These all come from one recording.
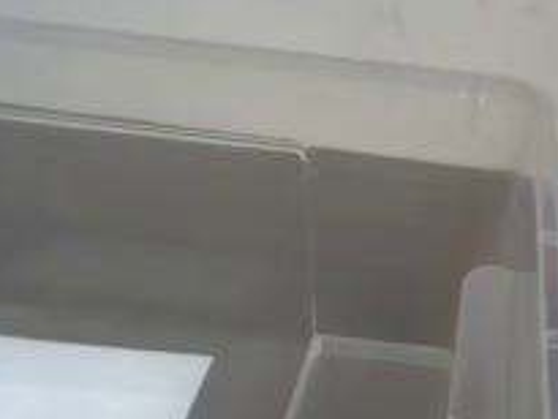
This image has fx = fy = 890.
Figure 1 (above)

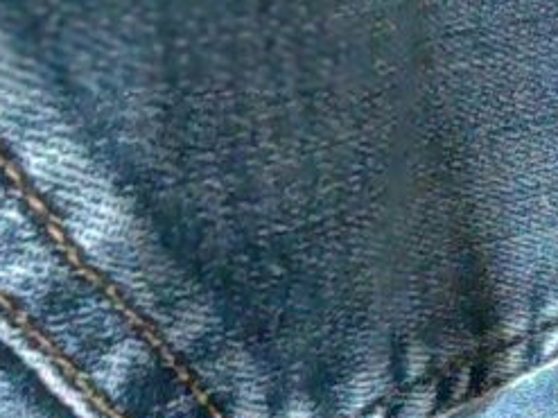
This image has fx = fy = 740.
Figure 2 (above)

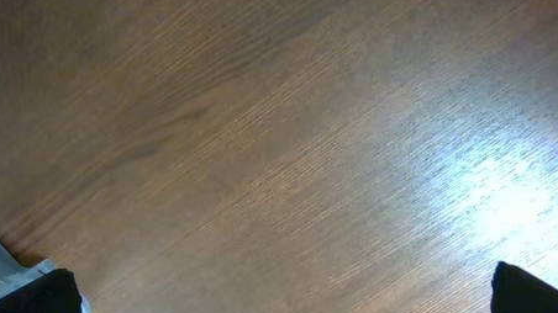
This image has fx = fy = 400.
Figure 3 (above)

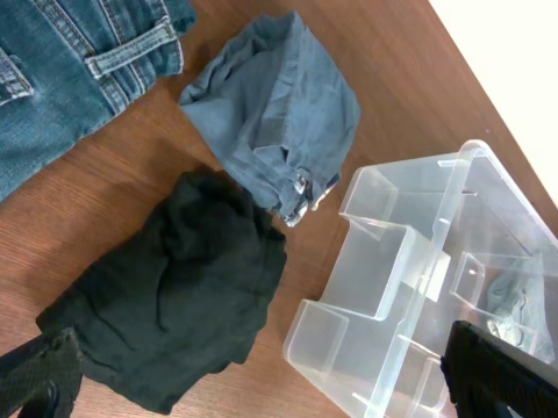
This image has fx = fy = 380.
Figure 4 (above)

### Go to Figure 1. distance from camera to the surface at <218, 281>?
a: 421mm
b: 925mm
a

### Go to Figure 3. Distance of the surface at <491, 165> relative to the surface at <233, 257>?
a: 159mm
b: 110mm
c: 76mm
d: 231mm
d

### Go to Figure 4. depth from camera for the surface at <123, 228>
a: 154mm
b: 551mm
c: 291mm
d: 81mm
c

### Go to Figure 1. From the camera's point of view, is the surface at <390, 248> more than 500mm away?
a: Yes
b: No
b

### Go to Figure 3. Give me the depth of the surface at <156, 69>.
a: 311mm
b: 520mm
a

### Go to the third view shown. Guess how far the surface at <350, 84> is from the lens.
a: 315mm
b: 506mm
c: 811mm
a

